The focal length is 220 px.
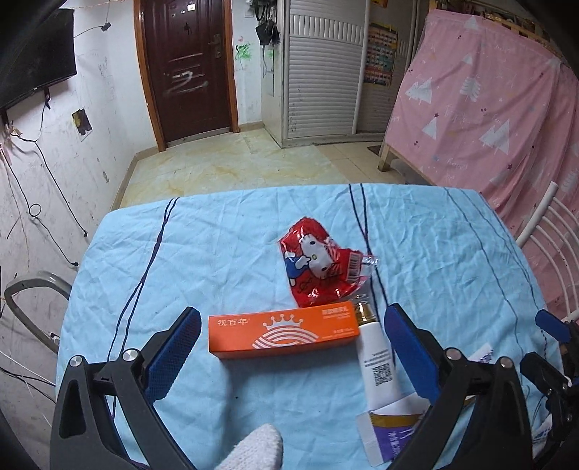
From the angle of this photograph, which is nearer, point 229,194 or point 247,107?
point 229,194

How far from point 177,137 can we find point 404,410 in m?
2.568

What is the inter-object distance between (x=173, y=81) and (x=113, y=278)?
2285mm

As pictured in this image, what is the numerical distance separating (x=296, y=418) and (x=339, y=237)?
154 mm

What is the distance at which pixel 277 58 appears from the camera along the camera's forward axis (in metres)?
1.259

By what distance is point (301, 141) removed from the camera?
186.5 cm

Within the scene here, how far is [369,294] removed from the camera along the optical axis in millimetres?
165

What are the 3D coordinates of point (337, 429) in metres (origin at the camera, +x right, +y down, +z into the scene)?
(0.029, 0.113, 0.101)

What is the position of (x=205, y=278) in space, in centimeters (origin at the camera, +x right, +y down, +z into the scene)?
(-7.0, 2.6, 17.0)

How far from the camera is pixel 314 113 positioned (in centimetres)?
168.0

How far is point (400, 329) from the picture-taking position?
8.8 cm

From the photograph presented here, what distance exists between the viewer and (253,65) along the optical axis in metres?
1.618

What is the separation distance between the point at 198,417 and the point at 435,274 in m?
0.225

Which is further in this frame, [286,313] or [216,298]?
[216,298]

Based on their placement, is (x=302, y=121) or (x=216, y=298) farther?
(x=302, y=121)

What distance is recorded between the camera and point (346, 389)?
0.390 ft

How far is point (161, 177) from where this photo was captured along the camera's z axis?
5.230 feet
